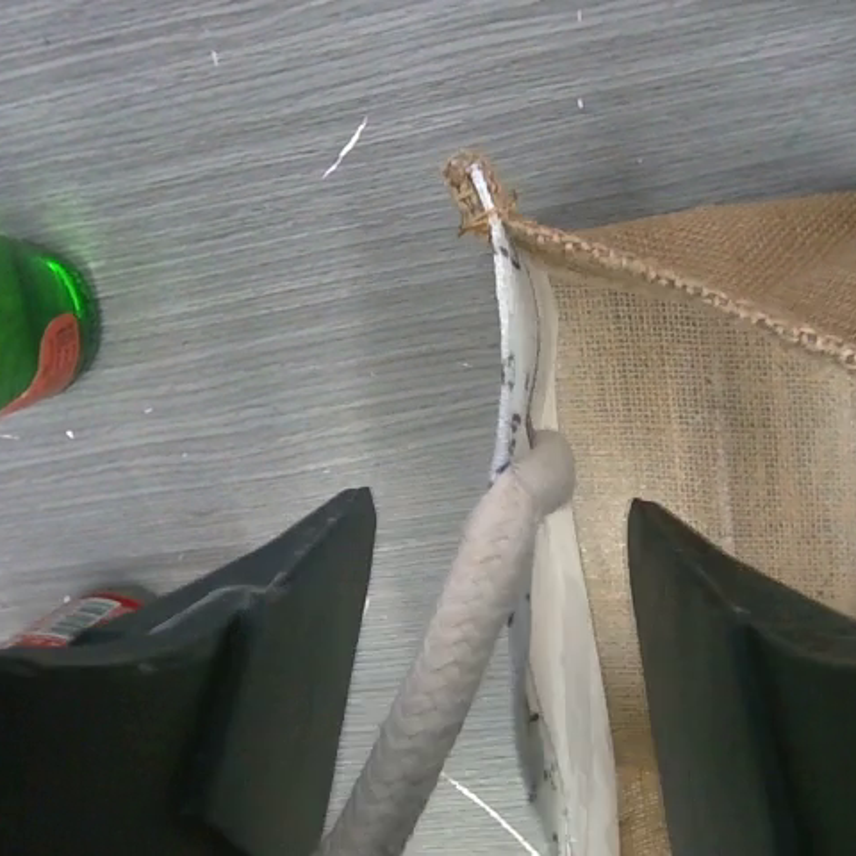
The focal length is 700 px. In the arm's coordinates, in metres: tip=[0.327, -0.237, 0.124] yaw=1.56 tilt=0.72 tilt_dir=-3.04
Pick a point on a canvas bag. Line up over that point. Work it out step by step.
Canvas bag: at (724, 343)
Where the gripper would land: (498, 510)
Gap right in the image: about 0.068 m
Gap up in the image: about 0.032 m
Image right, in the arm's axes = (cos(yaw), sin(yaw)) = (cos(1.56), sin(1.56)) = (0.011, 1.000)
Image up, in the arm's axes = (-sin(yaw), cos(yaw)) = (-1.000, 0.011)
Move = gap right * image right + gap up * image up = 0.068 * (0.011, 1.000) + 0.032 * (-1.000, 0.011) = (-0.031, 0.068) m
Goal = tip + move = (0.327, -0.237) + (-0.031, 0.068) = (0.296, -0.169) m
Distance to move = sqrt((-0.031)^2 + 0.068^2) = 0.075 m
Already lined up (within 0.02 m)? 0.075 >= 0.02, so no
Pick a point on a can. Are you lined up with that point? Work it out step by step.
Can: at (109, 601)
Where the gripper would land: (498, 510)
Gap right in the image: about -0.167 m
Gap up in the image: about -0.074 m
Image right, in the arm's axes = (cos(yaw), sin(yaw)) = (cos(1.56), sin(1.56)) = (0.011, 1.000)
Image up, in the arm's axes = (-sin(yaw), cos(yaw)) = (-1.000, 0.011)
Move = gap right * image right + gap up * image up = -0.167 * (0.011, 1.000) + (-0.074) * (-1.000, 0.011) = (0.072, -0.168) m
Goal = tip + move = (0.327, -0.237) + (0.072, -0.168) = (0.399, -0.405) m
Distance to move = sqrt(0.072^2 + (-0.168)^2) = 0.183 m
Lined up (within 0.02 m)? 0.183 >= 0.02, so no
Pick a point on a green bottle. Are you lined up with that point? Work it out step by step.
Green bottle: at (18, 330)
Where the gripper would land: (498, 510)
Gap right in the image: about -0.163 m
Gap up in the image: about 0.034 m
Image right, in the arm's axes = (cos(yaw), sin(yaw)) = (cos(1.56), sin(1.56)) = (0.011, 1.000)
Image up, in the arm's axes = (-sin(yaw), cos(yaw)) = (-1.000, 0.011)
Move = gap right * image right + gap up * image up = -0.163 * (0.011, 1.000) + 0.034 * (-1.000, 0.011) = (-0.036, -0.163) m
Goal = tip + move = (0.327, -0.237) + (-0.036, -0.163) = (0.291, -0.400) m
Distance to move = sqrt((-0.036)^2 + (-0.163)^2) = 0.167 m
Lined up (within 0.02 m)? 0.167 >= 0.02, so no
